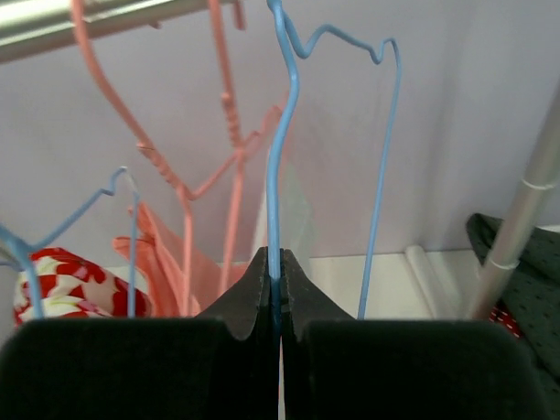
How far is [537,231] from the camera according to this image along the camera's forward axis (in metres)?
0.483

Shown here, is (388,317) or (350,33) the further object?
(388,317)

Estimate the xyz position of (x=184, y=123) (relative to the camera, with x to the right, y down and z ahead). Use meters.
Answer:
(-0.120, -0.109, 0.448)

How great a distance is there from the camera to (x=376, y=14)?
340mm

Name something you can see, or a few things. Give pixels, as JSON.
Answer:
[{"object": "pink hangers", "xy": [232, 125]}, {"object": "bare-looking blue hanger", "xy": [274, 173]}]

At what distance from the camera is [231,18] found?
350 millimetres

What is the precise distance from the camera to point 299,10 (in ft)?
1.119

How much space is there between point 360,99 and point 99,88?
11.81 inches

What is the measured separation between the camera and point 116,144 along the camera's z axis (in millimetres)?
479

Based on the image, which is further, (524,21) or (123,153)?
(123,153)

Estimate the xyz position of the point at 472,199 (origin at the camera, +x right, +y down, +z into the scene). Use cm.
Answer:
(28.7, -1.5, 52.5)

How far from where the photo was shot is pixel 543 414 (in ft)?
0.097

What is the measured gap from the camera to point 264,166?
0.497 metres

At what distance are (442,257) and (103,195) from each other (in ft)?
1.876

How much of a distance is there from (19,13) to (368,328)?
13.4 cm

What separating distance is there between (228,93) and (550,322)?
0.449 metres

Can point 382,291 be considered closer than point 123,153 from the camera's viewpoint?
No

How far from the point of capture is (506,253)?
0.999ft
